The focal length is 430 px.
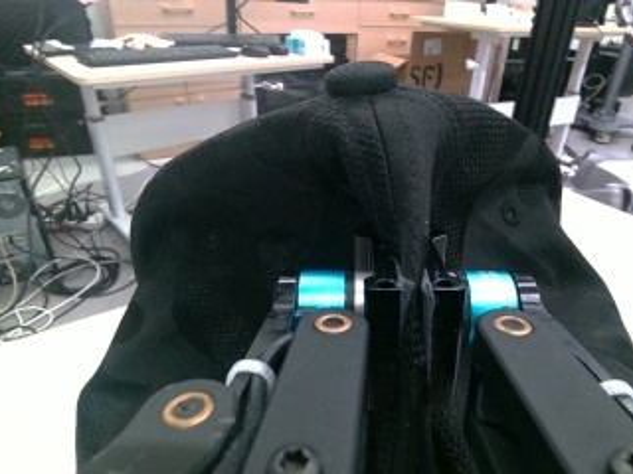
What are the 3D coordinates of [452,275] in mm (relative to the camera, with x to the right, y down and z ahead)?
(28, 8, 87)

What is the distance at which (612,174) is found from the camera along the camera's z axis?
1.555 m

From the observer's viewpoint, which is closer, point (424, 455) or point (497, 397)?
point (497, 397)

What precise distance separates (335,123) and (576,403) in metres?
0.069

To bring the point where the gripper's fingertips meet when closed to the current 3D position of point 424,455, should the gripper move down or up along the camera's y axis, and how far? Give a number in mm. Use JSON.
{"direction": "down", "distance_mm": 40}

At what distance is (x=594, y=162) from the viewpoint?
165.6 centimetres

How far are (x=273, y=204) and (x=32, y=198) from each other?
4.805ft

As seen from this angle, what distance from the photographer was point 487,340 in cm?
6.7

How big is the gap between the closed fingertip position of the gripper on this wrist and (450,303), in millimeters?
30

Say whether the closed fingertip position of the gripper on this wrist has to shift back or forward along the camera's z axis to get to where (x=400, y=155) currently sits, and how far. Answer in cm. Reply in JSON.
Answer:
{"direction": "back", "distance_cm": 2.1}

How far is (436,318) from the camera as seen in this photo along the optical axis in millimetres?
83

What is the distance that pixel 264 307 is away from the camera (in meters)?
0.115

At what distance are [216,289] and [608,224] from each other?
0.494m

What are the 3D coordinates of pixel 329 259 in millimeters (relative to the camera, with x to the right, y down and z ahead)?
(3, 6, 107)

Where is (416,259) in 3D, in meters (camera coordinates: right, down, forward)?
(0.021, 0.005, 0.089)

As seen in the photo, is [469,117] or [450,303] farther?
[469,117]

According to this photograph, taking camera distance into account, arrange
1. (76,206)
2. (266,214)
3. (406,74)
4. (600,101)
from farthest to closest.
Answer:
(600,101), (406,74), (76,206), (266,214)

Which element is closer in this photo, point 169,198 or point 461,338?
point 461,338

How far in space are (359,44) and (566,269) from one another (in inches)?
103.78

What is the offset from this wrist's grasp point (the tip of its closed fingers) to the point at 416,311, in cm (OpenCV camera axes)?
(0.1, 0.9, -2.4)

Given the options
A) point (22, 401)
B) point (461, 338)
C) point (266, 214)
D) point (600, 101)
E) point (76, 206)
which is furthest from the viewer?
point (600, 101)

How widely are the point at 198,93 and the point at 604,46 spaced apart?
3.057 meters

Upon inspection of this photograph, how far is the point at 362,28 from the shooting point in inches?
96.55

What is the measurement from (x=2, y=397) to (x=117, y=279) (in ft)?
4.072

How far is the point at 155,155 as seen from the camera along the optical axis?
2.351 meters

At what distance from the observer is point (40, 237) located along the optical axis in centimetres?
136.3

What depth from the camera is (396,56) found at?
2.258m
